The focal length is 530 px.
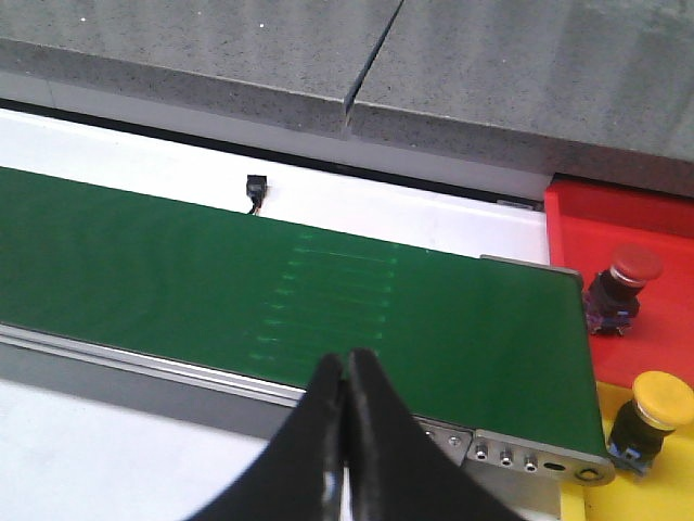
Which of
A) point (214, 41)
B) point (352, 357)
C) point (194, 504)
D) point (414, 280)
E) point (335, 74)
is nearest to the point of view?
point (352, 357)

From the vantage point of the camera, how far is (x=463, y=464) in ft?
1.11

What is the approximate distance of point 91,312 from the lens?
0.35 meters

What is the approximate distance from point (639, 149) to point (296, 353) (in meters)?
0.38

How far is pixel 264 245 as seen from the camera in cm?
41.2

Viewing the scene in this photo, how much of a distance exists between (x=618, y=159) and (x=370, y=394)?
1.657 feet

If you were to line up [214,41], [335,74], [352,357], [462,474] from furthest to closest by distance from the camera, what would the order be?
1. [214,41]
2. [335,74]
3. [352,357]
4. [462,474]

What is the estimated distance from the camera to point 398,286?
0.39 meters

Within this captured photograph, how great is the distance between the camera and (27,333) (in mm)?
345

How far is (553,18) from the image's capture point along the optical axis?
76.2cm

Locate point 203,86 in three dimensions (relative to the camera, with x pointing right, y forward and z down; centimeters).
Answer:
(-14.9, 56.7, -17.1)

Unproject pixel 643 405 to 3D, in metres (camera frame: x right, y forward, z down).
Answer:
(0.182, 0.328, 0.096)

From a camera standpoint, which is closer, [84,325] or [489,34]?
[84,325]

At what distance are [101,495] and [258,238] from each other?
200mm

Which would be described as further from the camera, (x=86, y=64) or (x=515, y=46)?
(x=515, y=46)

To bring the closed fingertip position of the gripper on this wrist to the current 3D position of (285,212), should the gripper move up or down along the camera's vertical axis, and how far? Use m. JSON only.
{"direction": "up", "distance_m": 0.069}

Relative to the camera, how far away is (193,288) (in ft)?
1.23

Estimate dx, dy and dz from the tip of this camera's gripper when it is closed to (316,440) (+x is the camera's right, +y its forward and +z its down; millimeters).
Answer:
(-7, -37, -3)

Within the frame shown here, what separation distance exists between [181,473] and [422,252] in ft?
0.76

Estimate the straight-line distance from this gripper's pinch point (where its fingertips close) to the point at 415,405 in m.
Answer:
0.22

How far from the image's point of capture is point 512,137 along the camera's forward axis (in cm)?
52.5

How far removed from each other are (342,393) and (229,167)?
0.54 m

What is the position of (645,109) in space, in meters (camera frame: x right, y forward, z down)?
(0.321, 0.572, -0.147)

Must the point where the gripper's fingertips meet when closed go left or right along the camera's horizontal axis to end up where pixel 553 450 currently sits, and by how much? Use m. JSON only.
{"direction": "right", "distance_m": 0.116}

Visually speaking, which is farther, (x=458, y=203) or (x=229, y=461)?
(x=458, y=203)

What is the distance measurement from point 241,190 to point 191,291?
0.22 meters

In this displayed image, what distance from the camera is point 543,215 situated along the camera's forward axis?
57.9 cm
